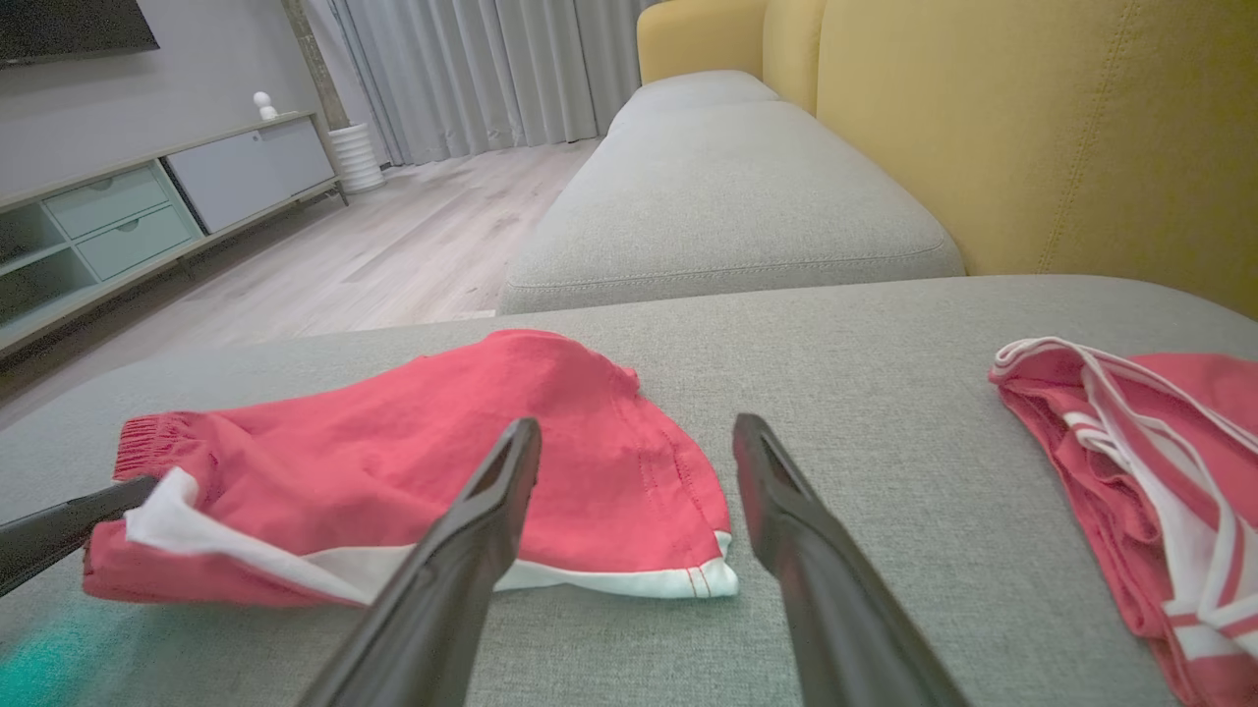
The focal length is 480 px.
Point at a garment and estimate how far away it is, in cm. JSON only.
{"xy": [312, 482], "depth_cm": 20.0}
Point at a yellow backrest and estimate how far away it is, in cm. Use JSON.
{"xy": [797, 72], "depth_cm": 144.6}
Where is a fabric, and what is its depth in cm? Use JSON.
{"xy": [718, 202], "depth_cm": 61.6}
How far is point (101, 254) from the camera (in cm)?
155.7
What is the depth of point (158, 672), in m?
0.19
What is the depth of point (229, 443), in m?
0.23
